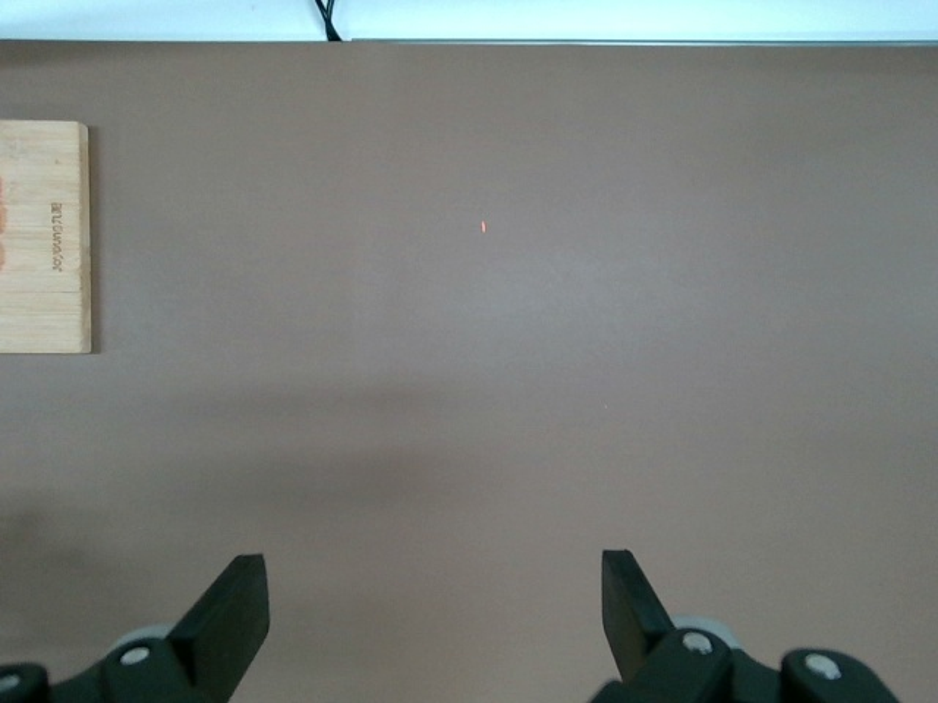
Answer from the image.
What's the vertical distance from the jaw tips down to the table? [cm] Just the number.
44

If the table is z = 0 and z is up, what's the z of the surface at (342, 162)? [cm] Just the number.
0

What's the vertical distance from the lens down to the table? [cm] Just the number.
60

